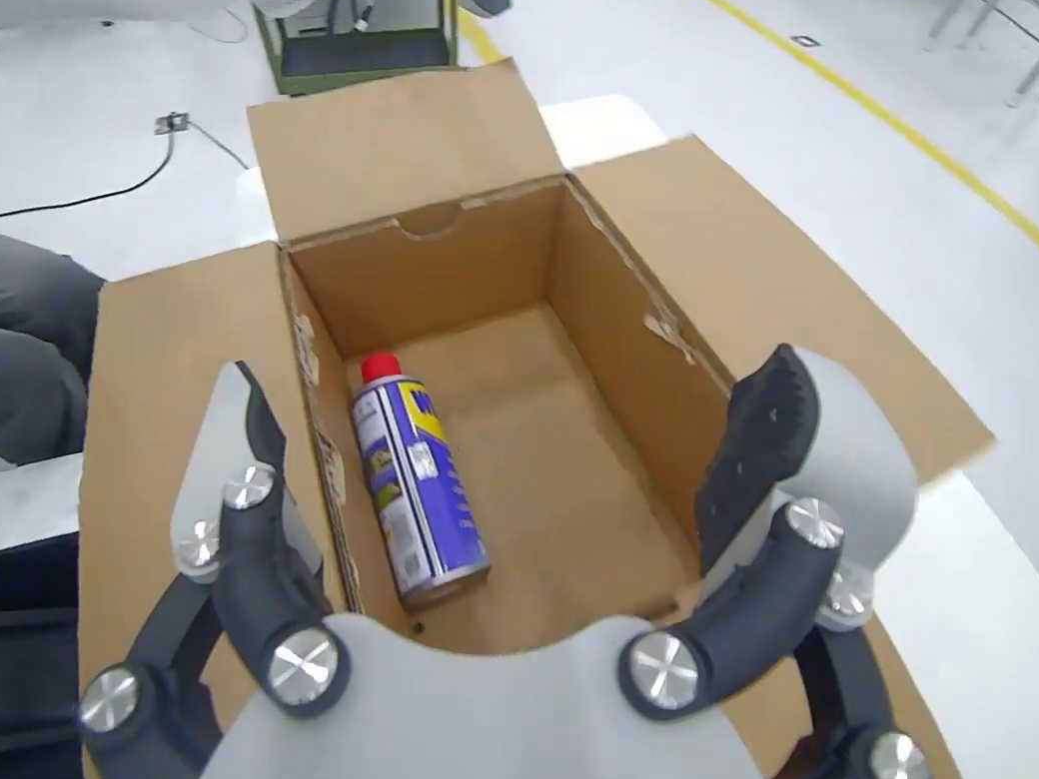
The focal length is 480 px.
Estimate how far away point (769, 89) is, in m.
2.098
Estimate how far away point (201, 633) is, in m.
0.075
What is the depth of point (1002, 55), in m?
2.531
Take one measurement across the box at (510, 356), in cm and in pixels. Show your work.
Physical size ≈ 49.2 cm
Edges: (90, 387), (898, 329)
Apparent size = √((898 − 90)² + (387 − 329)²) = 810 px
